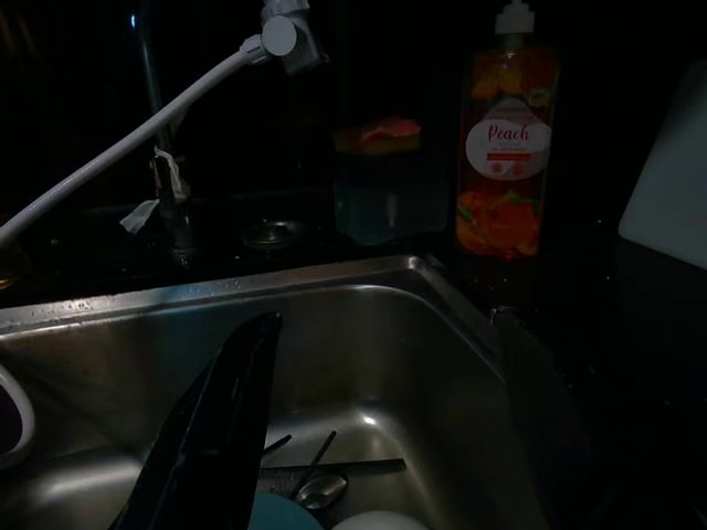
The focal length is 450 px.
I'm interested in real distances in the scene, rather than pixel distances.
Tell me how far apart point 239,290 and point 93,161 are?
0.638 feet

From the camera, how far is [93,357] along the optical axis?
467 mm

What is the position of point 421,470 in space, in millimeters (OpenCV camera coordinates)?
(76, 234, 473)

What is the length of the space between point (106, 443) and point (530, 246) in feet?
1.690

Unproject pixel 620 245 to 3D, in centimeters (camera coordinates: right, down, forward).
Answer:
(29.9, -0.7, 49.2)

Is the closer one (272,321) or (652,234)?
(272,321)

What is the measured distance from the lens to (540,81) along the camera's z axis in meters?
0.403

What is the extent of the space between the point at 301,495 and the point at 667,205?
1.614 feet

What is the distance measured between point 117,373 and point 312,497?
0.809 feet

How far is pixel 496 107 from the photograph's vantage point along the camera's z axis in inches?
16.49

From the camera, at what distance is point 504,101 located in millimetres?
415

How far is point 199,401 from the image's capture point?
0.240 feet

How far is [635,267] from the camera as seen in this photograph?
1.447ft

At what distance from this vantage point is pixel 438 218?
555 mm

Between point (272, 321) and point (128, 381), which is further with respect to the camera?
point (128, 381)

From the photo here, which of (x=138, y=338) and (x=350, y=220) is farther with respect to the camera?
(x=350, y=220)

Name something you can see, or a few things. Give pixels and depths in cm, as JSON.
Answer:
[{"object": "soap bottle", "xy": [507, 155], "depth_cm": 43.0}]

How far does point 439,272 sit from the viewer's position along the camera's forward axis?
48.4cm
